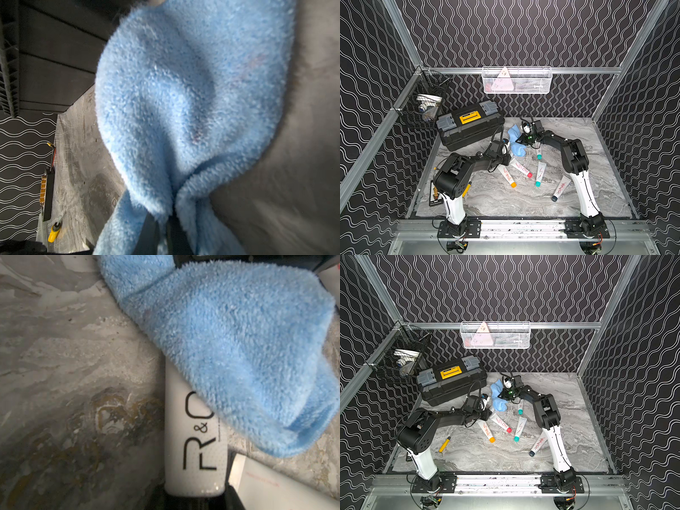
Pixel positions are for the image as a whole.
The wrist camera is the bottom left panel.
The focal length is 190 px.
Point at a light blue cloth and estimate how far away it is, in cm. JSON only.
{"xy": [240, 346], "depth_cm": 9.1}
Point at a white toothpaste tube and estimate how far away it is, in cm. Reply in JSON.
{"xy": [194, 440], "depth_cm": 8.7}
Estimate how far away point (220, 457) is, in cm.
8.7
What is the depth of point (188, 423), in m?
0.089
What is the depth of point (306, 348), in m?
0.086
